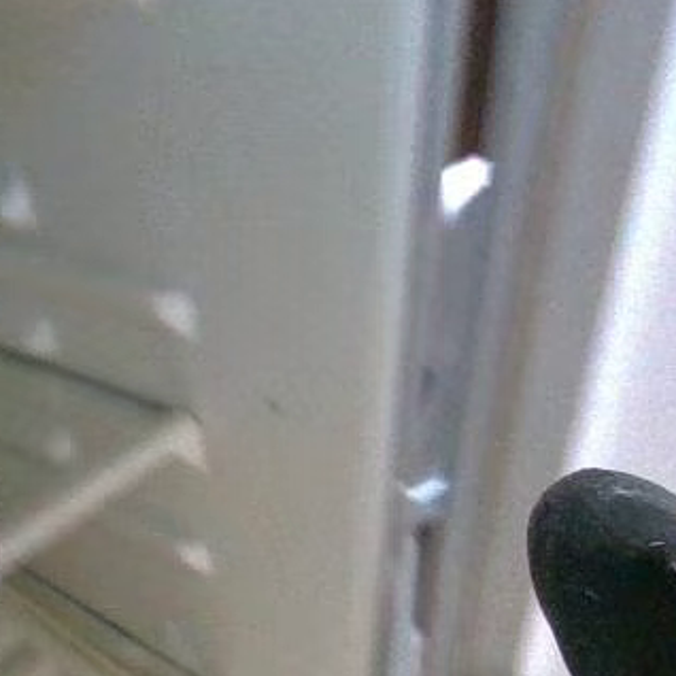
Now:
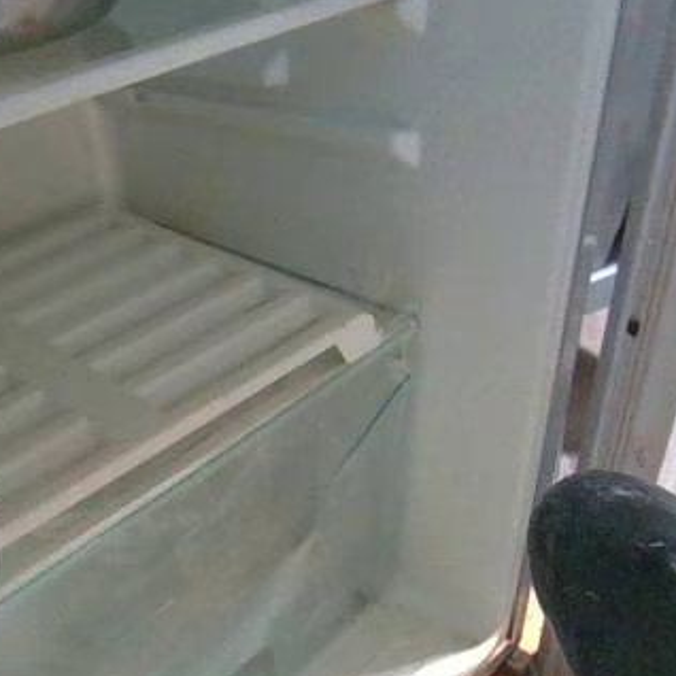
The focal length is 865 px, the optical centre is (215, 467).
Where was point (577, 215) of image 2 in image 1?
[369, 663]
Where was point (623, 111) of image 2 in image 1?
[403, 594]
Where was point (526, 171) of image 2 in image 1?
[316, 614]
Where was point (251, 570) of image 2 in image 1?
out of view
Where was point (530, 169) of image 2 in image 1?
[319, 614]
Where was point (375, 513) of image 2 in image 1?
out of view
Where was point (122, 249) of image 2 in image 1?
out of view
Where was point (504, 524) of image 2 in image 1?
out of view
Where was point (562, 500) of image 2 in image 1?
on the gripper
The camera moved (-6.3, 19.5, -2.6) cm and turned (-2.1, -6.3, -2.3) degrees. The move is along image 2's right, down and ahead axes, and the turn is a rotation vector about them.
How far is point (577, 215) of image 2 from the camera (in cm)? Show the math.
Match in image 1: (369, 663)
Lens distortion: small
Without the rotation = (369, 663) rotated by (2.1, 6.3, 2.3) degrees = (460, 643)
Disparity in y = 643 − 215 = 428 px
Pixels from centre = 643 − 467 = 176 px
Depth = (focal length × move down − pixels from centre × move ahead) ÷ disparity = (865 × 19.5 − 176 × (-2.6)) ÷ 428 = (16867.5 − (-457.6)) ÷ 428 = 17325.1 ÷ 428 = 40.5 cm
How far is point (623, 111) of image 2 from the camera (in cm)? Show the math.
Match in image 1: (403, 594)
Lens distortion: small
Without the rotation = (403, 594) rotated by (2.1, 6.3, 2.3) degrees = (499, 575)
Disparity in y = 575 − 111 = 464 px
Pixels from centre = 575 − 467 = 108 px
Depth = (focal length × move down − pixels from centre × move ahead) ÷ disparity = (865 × 19.5 − 108 × (-2.6)) ÷ 464 = (16867.5 − (-280.8)) ÷ 464 = 17148.3 ÷ 464 = 37.0 cm
